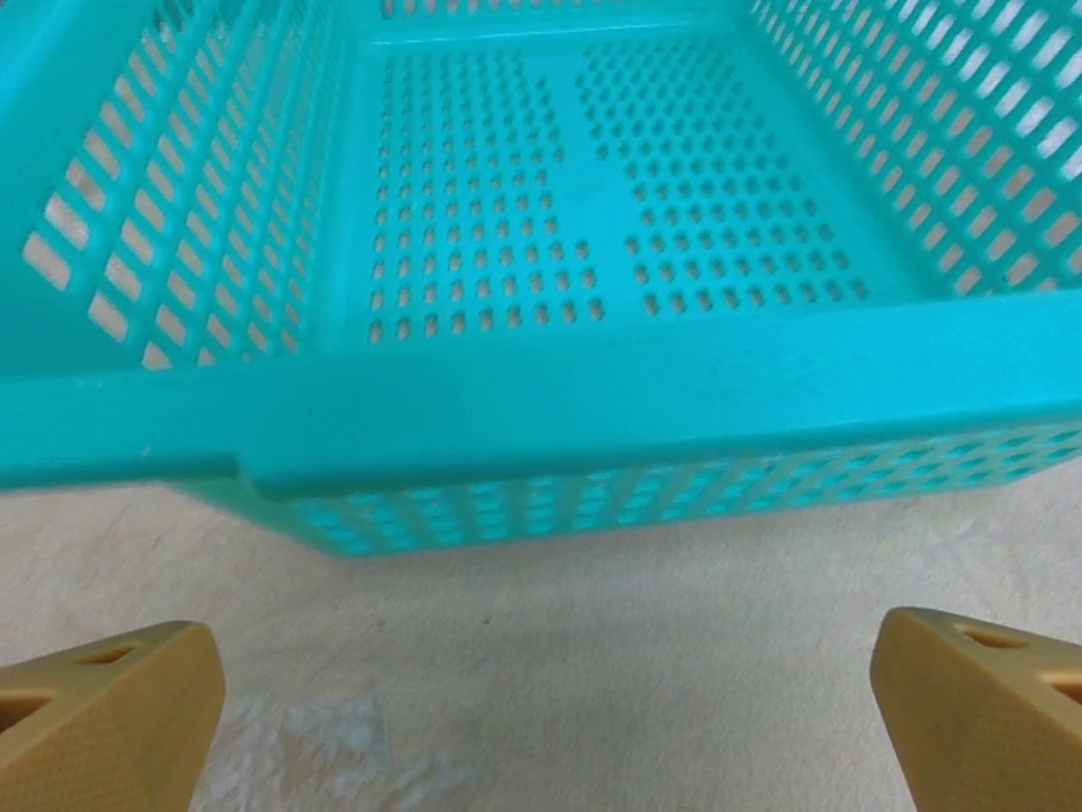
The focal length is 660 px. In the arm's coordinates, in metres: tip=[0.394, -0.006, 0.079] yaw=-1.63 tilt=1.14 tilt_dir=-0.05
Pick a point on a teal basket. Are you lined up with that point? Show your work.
Teal basket: pixel (384, 274)
Going straight down, the gripper lands at: (539, 642)
Gap right in the picture ≈ -0.054 m
Gap up in the picture ≈ 0.143 m
Picture right, in the arm's axes = (cos(yaw), sin(yaw)) = (cos(-1.63), sin(-1.63)) = (-0.059, -0.998)
Picture up, in the arm's axes = (-sin(yaw), cos(yaw)) = (0.998, -0.059)
Move = gap right × picture right + gap up × picture up = -0.054 × (-0.059, -0.998) + 0.143 × (0.998, -0.059) = (0.146, 0.045) m
Goal = tip + move = (0.394, -0.006) + (0.146, 0.045) = (0.540, 0.039) m
Length of the move = √(0.146² + 0.045²) = 0.153 m
Lined up (within 0.02 m)? 0.153 ≥ 0.02, so no
